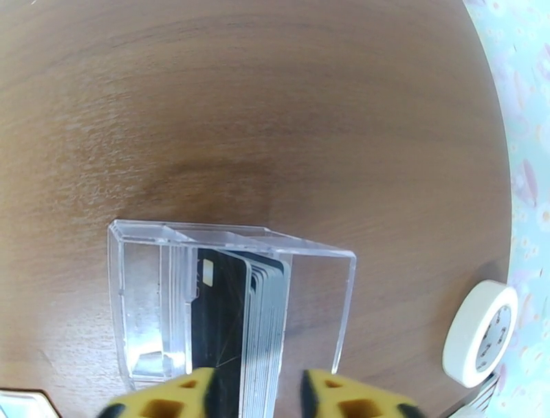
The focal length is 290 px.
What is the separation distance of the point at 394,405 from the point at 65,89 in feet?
0.724

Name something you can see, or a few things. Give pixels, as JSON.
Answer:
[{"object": "clear box", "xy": [141, 302]}]

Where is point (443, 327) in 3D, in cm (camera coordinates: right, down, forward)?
(17.0, 9.5, 22.9)

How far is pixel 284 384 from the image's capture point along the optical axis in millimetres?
188

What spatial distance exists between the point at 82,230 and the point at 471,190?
0.315 meters

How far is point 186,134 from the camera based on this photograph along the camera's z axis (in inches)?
6.05

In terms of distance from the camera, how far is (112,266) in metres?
0.150

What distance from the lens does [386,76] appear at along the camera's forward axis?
18.4 cm

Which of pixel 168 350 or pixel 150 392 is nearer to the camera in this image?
pixel 150 392

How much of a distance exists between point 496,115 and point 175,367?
1.313 feet

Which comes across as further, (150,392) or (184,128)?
(184,128)

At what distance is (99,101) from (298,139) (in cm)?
12.6

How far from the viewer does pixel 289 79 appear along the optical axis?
0.165 m

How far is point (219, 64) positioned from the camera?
15.3 cm

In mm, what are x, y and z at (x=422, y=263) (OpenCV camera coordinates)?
(125, 28, 209)

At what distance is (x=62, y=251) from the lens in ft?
0.459

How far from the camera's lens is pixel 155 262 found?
0.156 m

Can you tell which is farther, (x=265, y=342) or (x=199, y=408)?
(x=265, y=342)
